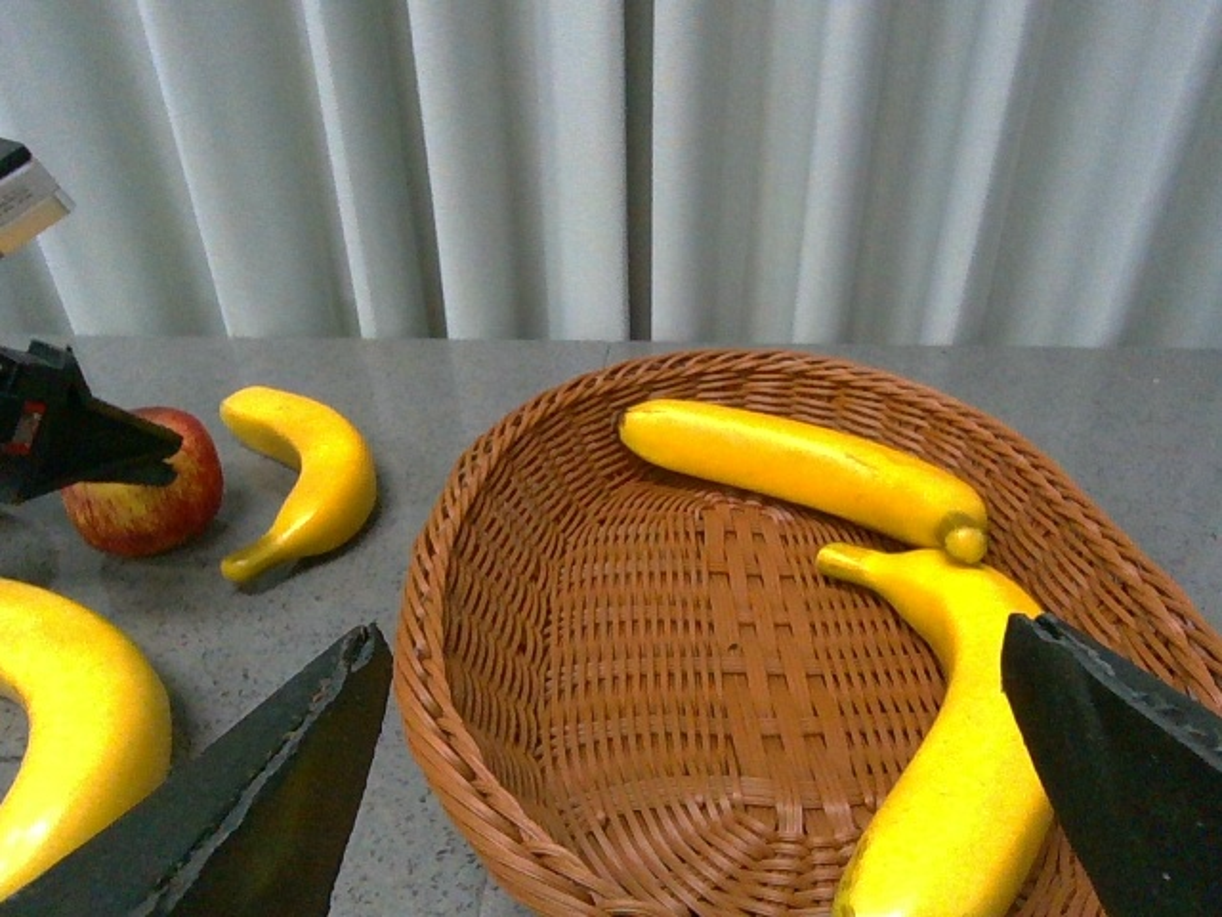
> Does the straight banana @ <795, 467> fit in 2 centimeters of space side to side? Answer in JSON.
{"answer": false}
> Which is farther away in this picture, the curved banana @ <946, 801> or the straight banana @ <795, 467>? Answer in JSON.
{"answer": "straight banana"}
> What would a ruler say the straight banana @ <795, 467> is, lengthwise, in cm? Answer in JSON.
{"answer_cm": 17.8}
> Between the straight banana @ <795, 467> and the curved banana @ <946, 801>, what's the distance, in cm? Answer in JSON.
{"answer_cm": 18.6}
